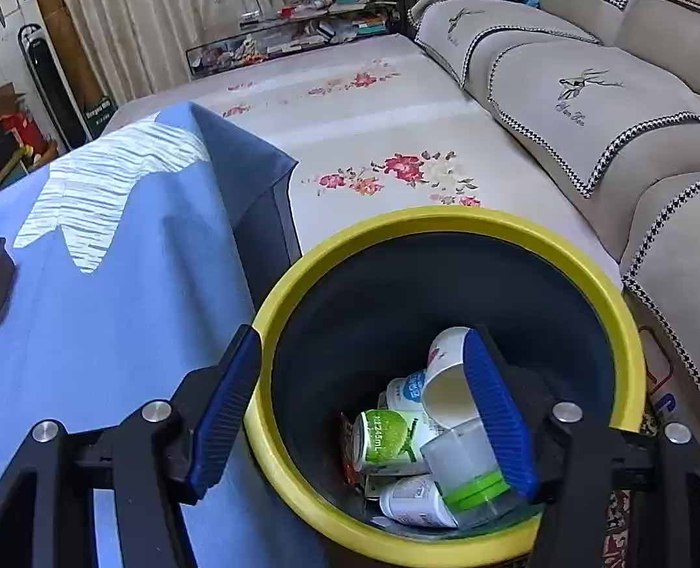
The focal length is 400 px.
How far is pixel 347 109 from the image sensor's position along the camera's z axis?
140.2cm

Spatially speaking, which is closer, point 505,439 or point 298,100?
point 505,439

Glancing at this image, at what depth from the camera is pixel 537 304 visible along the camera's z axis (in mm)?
273

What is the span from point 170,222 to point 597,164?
80.4 centimetres

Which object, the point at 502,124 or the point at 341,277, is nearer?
the point at 341,277

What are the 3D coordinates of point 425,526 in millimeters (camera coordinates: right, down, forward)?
(56, 192, 269)

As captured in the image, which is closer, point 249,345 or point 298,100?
point 249,345

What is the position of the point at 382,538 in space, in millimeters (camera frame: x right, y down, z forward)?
(14, 116, 155)

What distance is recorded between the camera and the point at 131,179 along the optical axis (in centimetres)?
27.8

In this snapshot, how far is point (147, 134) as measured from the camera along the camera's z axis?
303mm

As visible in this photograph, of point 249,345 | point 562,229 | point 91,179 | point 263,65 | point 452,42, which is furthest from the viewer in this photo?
point 263,65

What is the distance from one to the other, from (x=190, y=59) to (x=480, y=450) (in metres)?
2.609

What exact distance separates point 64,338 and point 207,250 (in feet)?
0.364

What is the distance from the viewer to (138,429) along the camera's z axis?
0.070 metres

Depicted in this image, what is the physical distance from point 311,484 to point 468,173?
1010 mm

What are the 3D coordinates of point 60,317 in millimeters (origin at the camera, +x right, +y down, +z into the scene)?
(-184, 28, 207)

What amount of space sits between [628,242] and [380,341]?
0.650 metres

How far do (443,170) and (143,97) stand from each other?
211.0 centimetres

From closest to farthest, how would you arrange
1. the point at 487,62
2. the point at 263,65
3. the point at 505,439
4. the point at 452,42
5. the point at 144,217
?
the point at 505,439, the point at 144,217, the point at 487,62, the point at 452,42, the point at 263,65

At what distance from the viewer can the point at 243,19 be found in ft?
6.853

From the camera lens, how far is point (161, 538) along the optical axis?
0.048 m

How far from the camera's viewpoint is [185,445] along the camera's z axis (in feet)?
0.234

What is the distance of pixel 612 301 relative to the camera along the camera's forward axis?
0.673 feet
